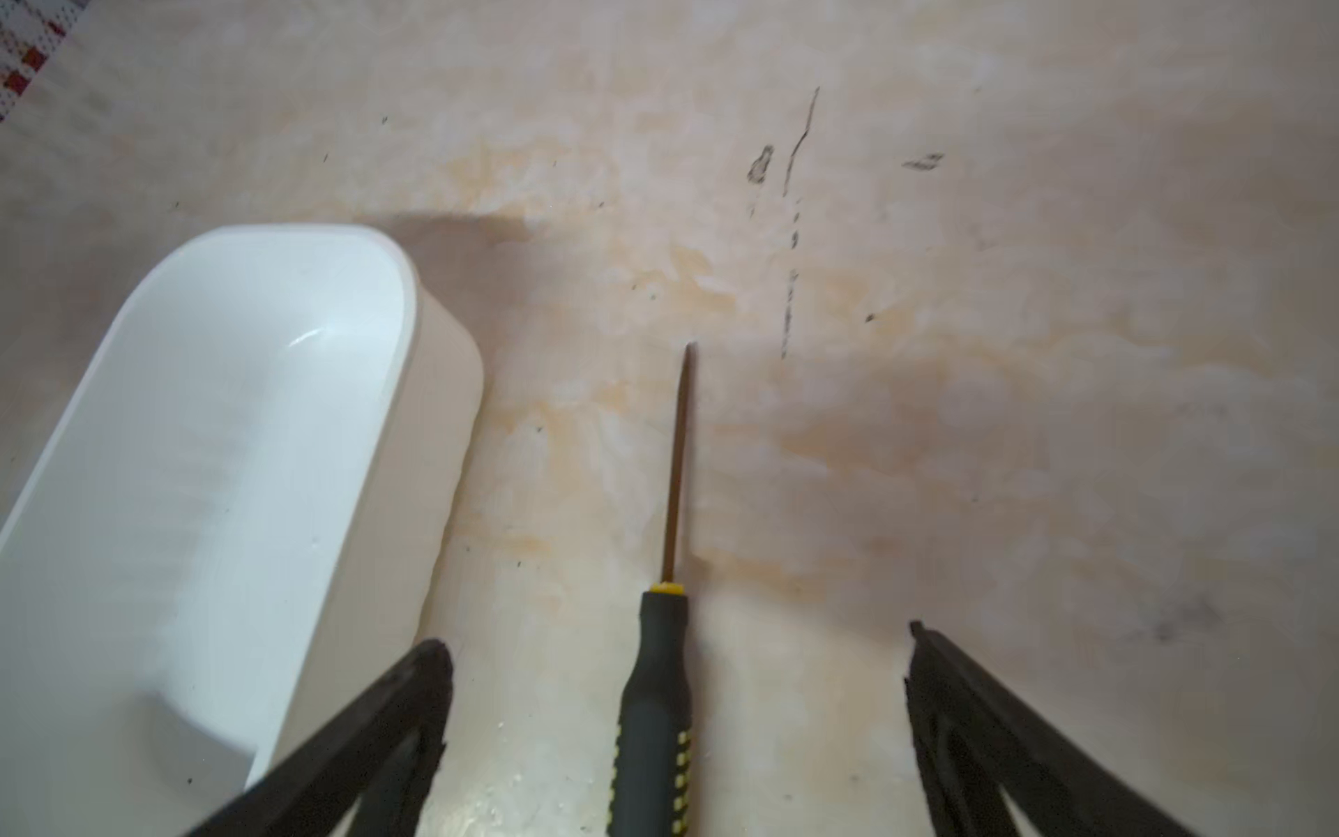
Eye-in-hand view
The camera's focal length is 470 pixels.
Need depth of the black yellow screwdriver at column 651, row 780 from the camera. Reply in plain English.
Approximately 15.1 cm.
